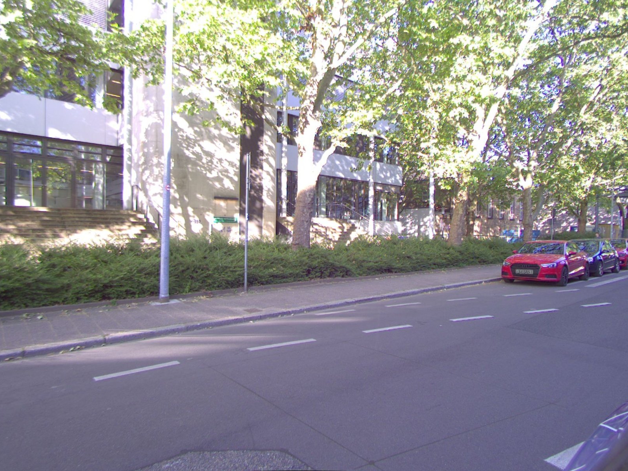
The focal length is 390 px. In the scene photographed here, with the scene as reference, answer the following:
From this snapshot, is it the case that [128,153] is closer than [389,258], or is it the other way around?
[389,258]

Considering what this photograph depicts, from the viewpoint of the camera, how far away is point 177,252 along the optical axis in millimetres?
9160

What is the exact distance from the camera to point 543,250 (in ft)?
44.0

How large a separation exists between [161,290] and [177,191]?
944 centimetres

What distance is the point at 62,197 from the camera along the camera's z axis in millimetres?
20946

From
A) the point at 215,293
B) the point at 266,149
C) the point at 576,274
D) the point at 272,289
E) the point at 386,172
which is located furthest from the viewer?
the point at 386,172

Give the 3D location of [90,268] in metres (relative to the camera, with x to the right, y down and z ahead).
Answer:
(-4.52, 0.65, 7.72)

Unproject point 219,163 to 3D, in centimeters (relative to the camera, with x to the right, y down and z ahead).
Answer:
(-433, -317, 1769)

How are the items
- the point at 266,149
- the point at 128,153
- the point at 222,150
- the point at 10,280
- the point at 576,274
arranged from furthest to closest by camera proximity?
1. the point at 266,149
2. the point at 222,150
3. the point at 128,153
4. the point at 576,274
5. the point at 10,280

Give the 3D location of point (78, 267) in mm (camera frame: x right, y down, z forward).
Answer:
(-4683, 615, 7571)

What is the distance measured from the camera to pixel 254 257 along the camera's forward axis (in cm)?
1030

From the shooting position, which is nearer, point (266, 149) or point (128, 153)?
point (128, 153)

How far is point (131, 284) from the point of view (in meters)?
7.75

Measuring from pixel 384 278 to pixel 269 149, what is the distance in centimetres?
1005

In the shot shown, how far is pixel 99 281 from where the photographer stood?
7.32 meters

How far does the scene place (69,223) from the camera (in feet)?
43.6

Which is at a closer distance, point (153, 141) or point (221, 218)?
point (153, 141)

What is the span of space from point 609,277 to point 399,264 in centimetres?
787

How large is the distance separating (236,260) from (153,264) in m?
2.06

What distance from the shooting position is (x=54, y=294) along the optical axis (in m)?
6.94

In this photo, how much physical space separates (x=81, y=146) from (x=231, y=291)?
59.2 ft

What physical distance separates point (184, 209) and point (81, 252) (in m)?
8.53

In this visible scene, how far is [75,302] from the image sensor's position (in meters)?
6.99
